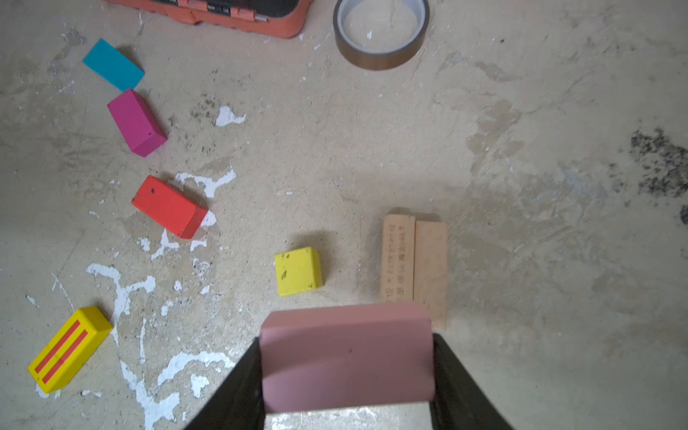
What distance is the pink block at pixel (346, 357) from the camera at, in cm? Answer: 8.5 centimeters
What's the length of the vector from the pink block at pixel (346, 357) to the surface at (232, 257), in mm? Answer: 164 millimeters
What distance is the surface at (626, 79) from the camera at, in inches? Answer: 8.5 inches
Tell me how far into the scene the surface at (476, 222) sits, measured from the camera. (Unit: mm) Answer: 203 millimeters
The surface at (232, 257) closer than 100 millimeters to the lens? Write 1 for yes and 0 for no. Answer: 0
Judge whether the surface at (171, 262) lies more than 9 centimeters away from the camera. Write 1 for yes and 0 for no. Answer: 1
